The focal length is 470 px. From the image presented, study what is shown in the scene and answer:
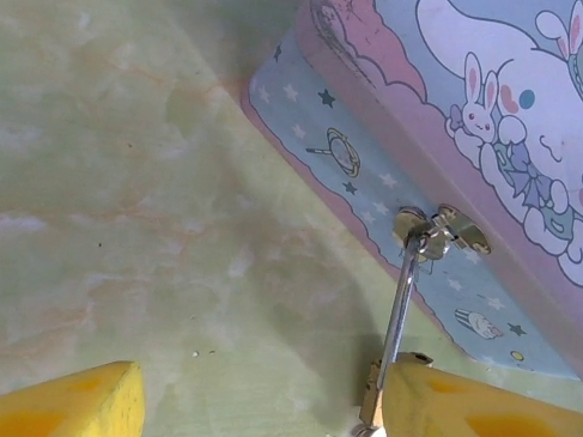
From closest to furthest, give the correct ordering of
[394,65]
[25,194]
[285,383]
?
[394,65] → [25,194] → [285,383]

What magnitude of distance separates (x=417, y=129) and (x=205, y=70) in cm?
9.8

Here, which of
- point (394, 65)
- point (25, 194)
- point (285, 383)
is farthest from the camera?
point (285, 383)

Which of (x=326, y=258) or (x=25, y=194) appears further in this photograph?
(x=326, y=258)

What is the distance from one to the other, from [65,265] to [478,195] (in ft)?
0.458

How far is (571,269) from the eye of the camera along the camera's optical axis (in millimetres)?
156

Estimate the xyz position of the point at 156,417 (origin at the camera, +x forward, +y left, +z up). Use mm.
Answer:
(168, 49, -72)

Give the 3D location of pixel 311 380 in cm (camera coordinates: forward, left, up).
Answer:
(19.4, -0.8, -6.6)

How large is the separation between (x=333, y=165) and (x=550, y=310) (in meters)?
0.087

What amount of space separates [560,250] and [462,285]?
3.7 cm

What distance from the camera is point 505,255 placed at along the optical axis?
15.2 cm

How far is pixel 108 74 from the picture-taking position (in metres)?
0.177

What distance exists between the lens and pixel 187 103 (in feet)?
0.618

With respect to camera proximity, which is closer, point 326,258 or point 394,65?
point 394,65

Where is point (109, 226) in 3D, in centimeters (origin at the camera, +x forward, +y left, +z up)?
(17.0, 6.7, -0.3)

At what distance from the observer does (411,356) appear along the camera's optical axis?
0.698ft

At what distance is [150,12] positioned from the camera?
0.187m

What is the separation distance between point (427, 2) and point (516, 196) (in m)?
0.066

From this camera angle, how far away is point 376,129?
14.5 centimetres

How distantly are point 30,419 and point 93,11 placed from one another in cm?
16.1

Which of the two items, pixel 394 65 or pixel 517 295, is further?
pixel 517 295

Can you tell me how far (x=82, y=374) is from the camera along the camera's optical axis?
82mm

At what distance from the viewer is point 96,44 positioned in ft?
0.579
